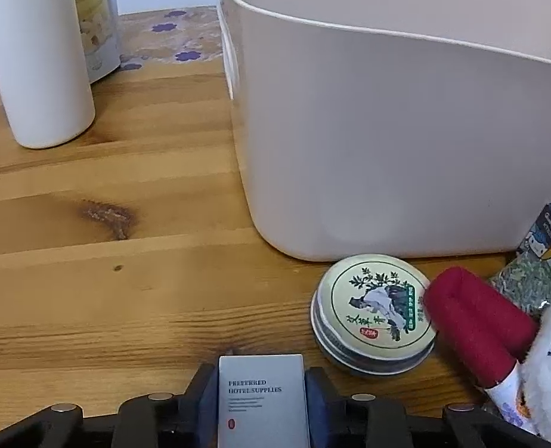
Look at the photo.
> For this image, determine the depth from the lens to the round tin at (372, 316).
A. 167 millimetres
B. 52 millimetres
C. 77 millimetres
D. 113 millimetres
A. 167 millimetres
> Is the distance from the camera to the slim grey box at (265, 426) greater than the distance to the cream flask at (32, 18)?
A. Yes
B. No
B. No
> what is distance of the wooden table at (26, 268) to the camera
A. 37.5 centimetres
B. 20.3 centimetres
B. 20.3 centimetres
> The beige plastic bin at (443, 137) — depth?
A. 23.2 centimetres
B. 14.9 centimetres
B. 14.9 centimetres
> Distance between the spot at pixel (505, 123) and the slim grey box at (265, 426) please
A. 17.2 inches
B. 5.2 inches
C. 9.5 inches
B. 5.2 inches
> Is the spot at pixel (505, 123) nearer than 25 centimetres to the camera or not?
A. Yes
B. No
A. Yes
